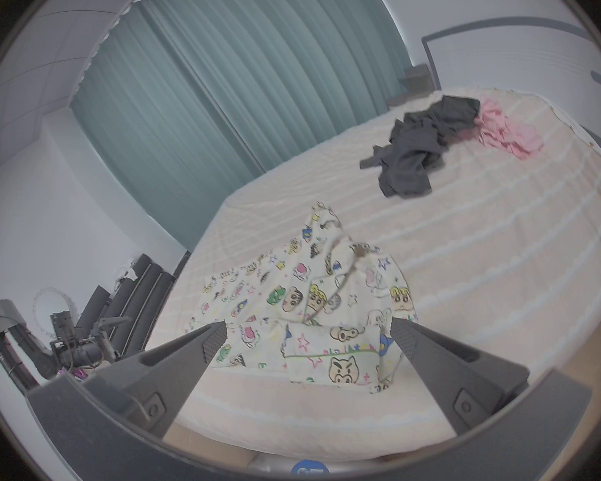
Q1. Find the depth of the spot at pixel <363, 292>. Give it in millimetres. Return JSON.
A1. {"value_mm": 290}

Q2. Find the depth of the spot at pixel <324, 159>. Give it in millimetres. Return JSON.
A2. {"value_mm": 884}

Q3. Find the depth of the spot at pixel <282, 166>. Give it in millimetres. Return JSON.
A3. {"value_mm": 1228}

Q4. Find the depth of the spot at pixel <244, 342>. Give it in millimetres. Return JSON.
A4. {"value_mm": 328}

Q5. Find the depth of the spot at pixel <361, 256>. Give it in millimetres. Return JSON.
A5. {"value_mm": 338}

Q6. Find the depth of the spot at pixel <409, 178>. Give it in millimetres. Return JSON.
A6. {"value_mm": 349}

